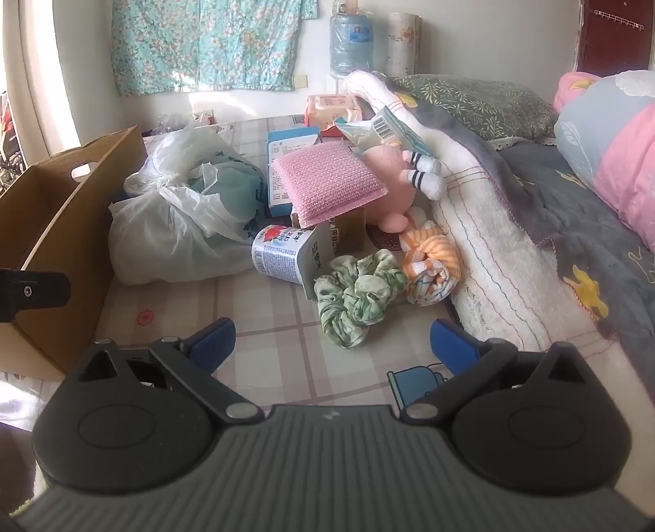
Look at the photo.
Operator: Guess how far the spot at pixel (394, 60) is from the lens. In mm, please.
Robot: About 1564 mm.
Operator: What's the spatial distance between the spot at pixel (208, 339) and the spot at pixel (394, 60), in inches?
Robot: Approximately 75.6 in.
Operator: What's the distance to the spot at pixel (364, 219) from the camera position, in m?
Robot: The depth is 0.318 m.
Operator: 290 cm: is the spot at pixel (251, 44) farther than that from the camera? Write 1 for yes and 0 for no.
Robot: 0
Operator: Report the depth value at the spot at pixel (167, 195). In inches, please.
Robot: It's 11.2 in away.
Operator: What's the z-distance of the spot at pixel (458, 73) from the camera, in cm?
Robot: Somewhere near 171.7 cm.
